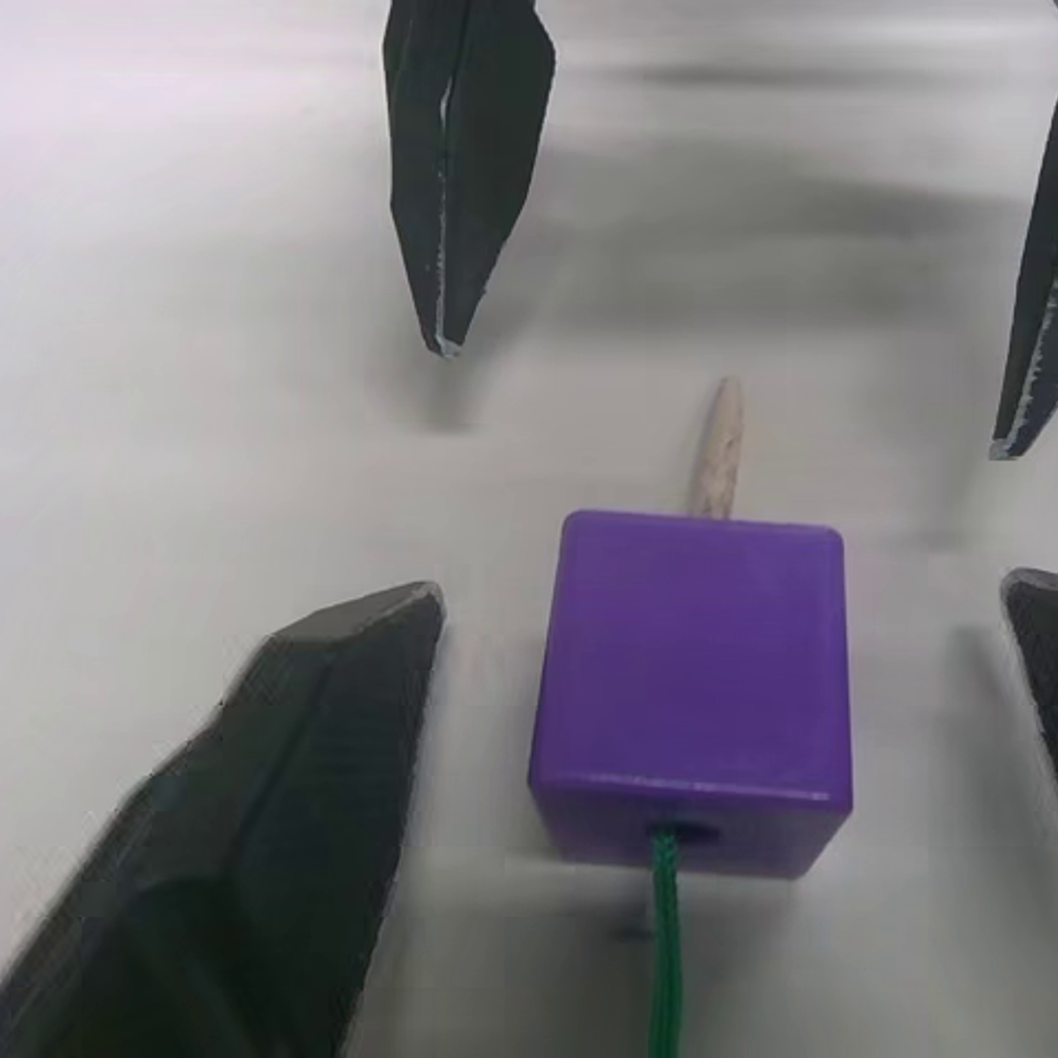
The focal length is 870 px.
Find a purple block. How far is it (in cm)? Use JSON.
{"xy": [695, 682], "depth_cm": 8.0}
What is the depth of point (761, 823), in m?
0.079
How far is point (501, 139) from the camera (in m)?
0.120
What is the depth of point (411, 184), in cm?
10.9
